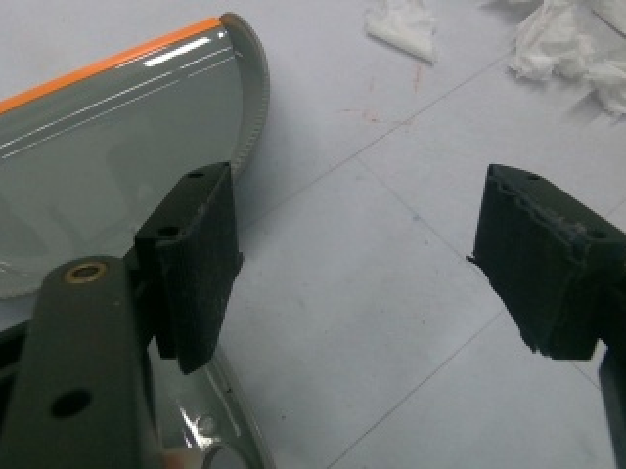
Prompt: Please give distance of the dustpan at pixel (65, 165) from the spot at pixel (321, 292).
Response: roughly 139 mm

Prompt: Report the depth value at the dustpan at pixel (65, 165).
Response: roughly 206 mm

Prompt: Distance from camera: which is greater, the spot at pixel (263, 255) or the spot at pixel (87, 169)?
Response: the spot at pixel (87, 169)

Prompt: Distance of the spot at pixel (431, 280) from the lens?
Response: roughly 163 mm

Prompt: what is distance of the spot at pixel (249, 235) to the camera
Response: roughly 179 mm

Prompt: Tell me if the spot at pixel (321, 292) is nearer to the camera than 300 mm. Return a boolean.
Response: true

